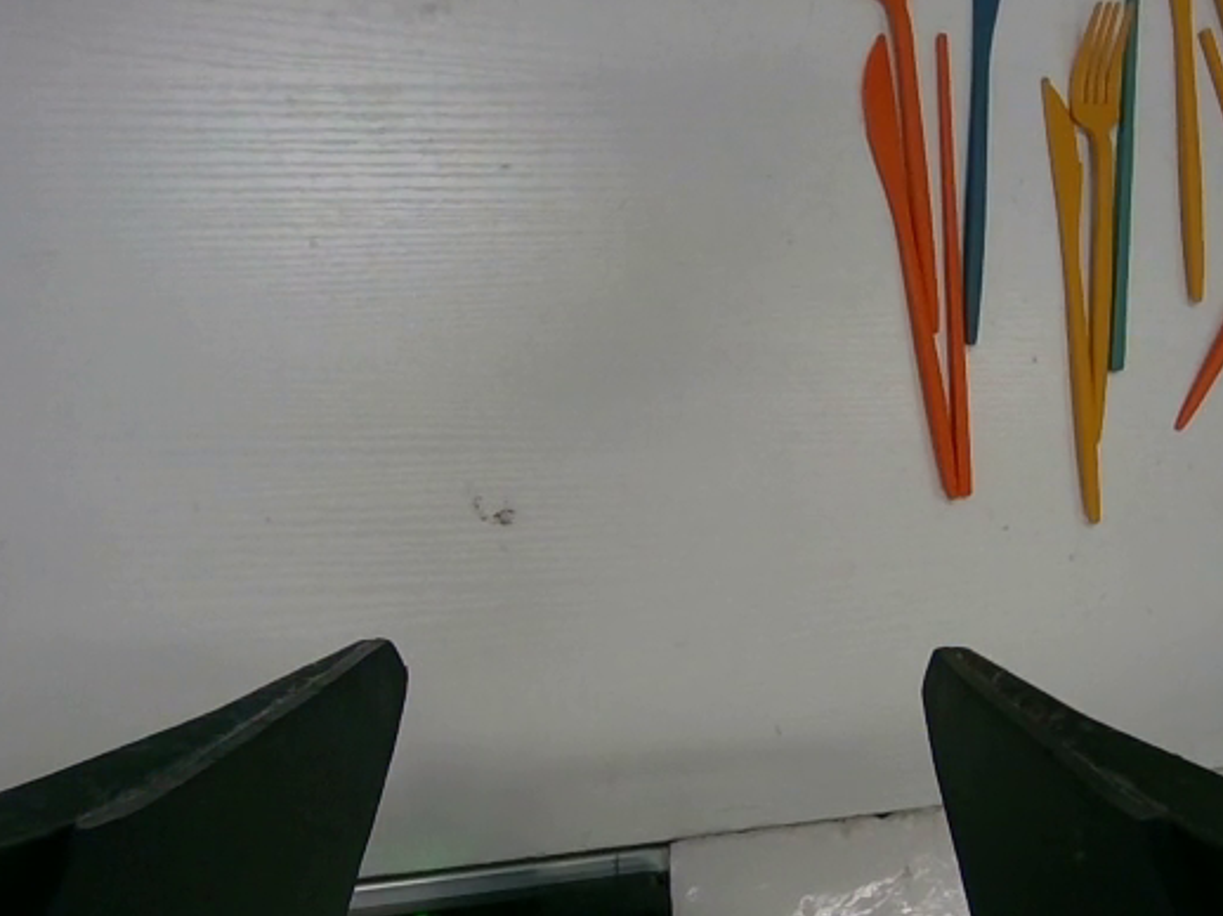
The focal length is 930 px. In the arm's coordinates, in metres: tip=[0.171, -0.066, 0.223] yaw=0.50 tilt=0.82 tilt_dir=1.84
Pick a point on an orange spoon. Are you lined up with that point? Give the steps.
Orange spoon: pixel (912, 142)
Where the gripper would land, going straight down: (555, 552)
Error right in the image ≈ 0.143 m
Error up in the image ≈ 0.162 m
Image right, in the arm's axes = (cos(yaw), sin(yaw)) = (cos(0.50), sin(0.50)) = (0.878, 0.479)
Image up, in the arm's axes = (-sin(yaw), cos(yaw)) = (-0.479, 0.878)
Move = error right * image right + error up * image up = 0.143 * (0.878, 0.479) + 0.162 * (-0.479, 0.878) = (0.048, 0.211) m
Goal = tip + move = (0.171, -0.066) + (0.048, 0.211) = (0.219, 0.145) m
Distance to move = sqrt(0.048^2 + 0.211^2) = 0.216 m
Lined up (within 0.02 m)? 0.216 >= 0.02, so no
